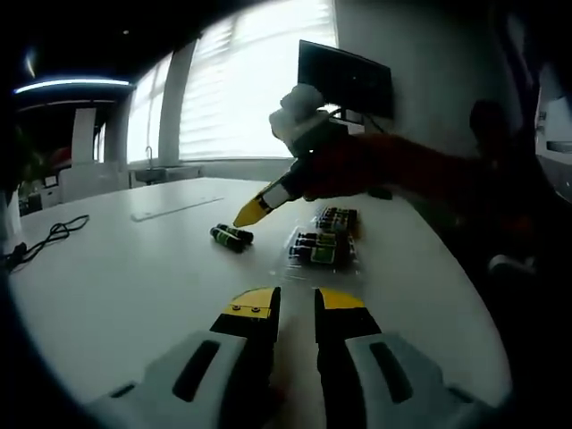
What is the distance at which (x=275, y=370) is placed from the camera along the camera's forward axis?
0.093 meters

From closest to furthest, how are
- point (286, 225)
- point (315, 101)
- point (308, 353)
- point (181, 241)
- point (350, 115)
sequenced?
1. point (308, 353)
2. point (315, 101)
3. point (181, 241)
4. point (286, 225)
5. point (350, 115)

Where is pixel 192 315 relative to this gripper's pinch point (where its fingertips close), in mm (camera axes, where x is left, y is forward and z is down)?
(89, 13, 43)

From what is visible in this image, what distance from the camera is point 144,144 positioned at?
8.358 ft

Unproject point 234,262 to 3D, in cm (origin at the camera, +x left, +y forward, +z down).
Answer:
(8.0, 24.8, 6.8)

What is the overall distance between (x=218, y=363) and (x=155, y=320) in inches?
4.98

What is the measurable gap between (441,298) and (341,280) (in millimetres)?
122

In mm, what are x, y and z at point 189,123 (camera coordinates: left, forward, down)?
(1272, 1921, -1100)

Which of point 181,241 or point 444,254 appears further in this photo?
point 181,241

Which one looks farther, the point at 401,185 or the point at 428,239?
the point at 428,239

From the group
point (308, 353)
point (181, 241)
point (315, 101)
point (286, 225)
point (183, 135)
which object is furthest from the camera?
point (183, 135)

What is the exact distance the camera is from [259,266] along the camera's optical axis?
238mm

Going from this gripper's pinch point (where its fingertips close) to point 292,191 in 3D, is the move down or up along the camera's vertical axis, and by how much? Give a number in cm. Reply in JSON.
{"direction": "up", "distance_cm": 7.6}

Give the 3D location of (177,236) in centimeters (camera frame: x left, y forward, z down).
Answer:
(22.9, 32.7, 4.7)

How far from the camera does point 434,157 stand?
0.695 feet

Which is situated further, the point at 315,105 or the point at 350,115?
the point at 350,115

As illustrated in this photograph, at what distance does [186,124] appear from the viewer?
6.398 ft

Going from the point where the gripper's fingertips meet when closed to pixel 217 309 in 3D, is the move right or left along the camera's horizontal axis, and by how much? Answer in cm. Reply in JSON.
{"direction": "left", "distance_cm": 6.7}

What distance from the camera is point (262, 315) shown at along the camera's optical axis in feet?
0.285

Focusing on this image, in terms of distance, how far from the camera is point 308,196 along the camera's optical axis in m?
0.235

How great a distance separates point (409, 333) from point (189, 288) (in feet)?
0.727

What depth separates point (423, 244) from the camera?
0.288 meters

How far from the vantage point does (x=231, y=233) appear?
28.0cm

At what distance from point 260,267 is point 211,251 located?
0.097 meters

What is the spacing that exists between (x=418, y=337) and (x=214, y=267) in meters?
0.242

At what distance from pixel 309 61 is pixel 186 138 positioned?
1885 mm

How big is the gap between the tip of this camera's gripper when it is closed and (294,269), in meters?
0.108
